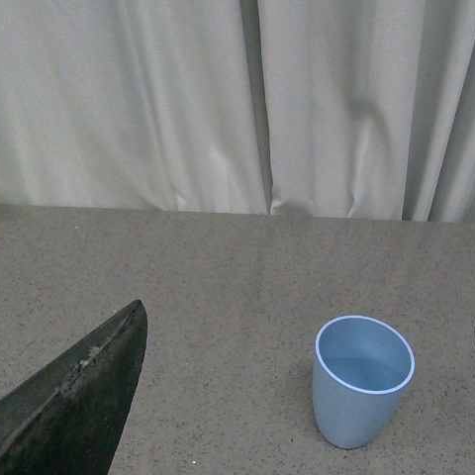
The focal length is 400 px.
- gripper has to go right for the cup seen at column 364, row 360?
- Yes
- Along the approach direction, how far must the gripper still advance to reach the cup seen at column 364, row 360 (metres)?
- Roughly 0.182 metres
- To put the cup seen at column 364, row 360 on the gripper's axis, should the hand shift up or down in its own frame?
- Down
